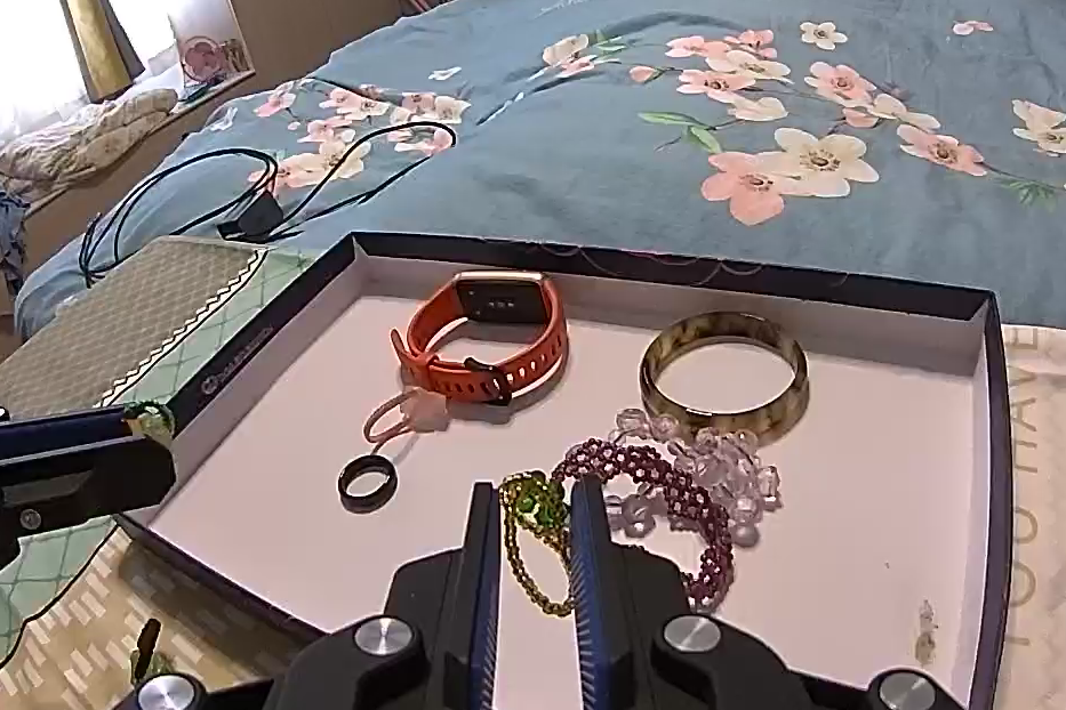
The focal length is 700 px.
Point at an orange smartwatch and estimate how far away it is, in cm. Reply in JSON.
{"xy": [471, 296], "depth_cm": 30.4}
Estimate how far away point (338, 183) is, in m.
0.774
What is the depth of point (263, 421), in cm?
29.3
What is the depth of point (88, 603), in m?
0.224
